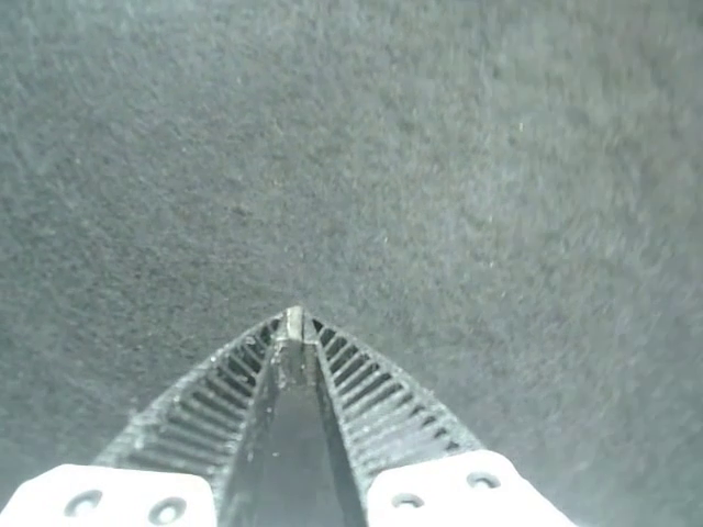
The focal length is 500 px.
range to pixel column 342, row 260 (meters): 0.14
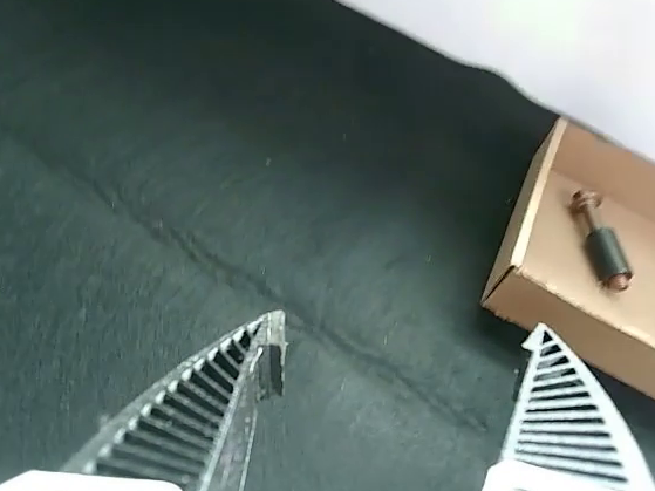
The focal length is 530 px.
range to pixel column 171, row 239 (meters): 0.31
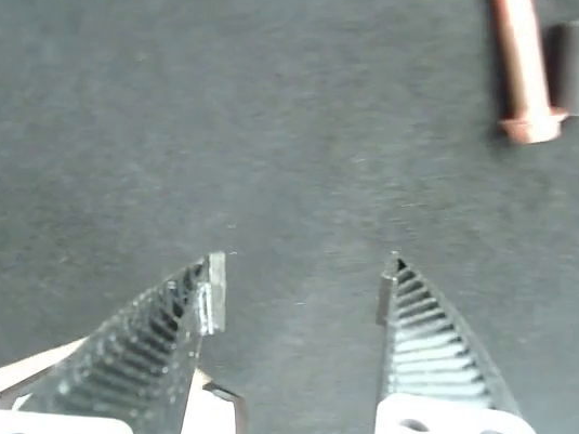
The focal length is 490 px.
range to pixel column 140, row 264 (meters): 0.20
